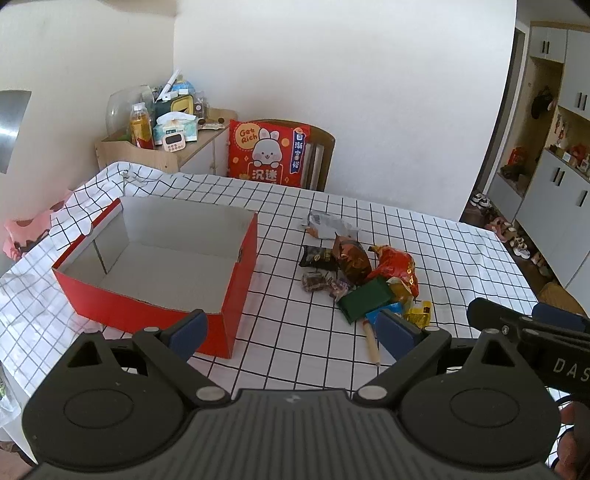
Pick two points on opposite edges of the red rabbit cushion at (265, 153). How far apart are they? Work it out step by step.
Real size ~ 33.9 cm
Endpoints: (228, 151), (303, 155)
Apparent size = sqrt((303 - 228)**2 + (155 - 151)**2) = 75 px
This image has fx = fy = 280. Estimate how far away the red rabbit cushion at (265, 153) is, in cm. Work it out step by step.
Depth = focal length * real size / apparent size = 280 * 33.9 / 75 = 126.6 cm
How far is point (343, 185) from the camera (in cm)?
138.8
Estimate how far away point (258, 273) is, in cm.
49.2
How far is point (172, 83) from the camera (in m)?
1.00
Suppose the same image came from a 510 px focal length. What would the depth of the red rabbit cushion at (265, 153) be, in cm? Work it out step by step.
Depth = focal length * real size / apparent size = 510 * 33.9 / 75 = 230.5 cm
